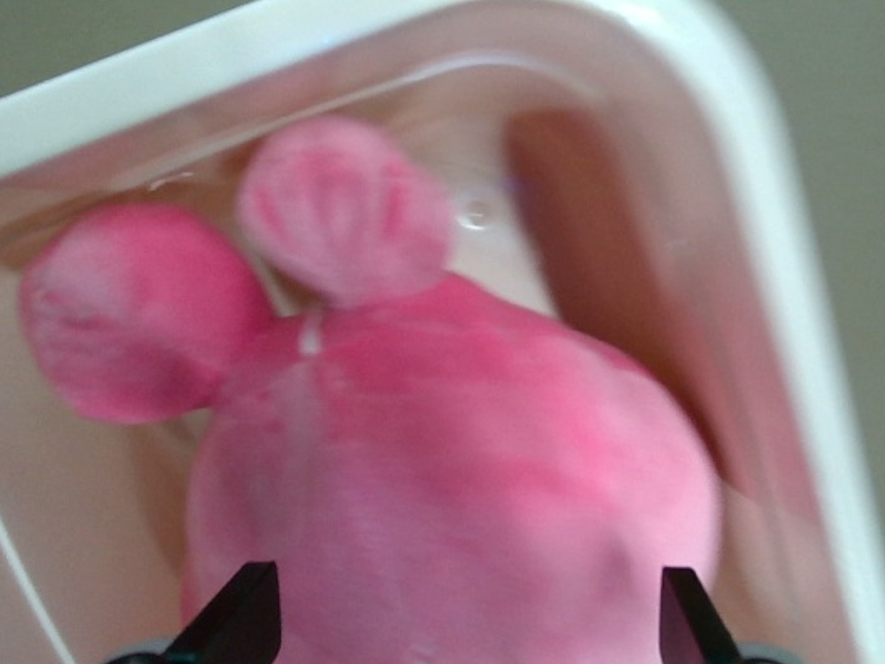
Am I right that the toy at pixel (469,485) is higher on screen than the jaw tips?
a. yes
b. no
a. yes
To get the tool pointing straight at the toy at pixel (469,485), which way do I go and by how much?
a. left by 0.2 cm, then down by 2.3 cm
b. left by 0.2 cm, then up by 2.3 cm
b. left by 0.2 cm, then up by 2.3 cm
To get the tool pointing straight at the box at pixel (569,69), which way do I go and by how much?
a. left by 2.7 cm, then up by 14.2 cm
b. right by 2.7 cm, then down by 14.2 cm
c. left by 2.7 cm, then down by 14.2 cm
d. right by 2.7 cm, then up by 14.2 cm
d. right by 2.7 cm, then up by 14.2 cm
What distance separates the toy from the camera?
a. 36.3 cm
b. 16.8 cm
b. 16.8 cm
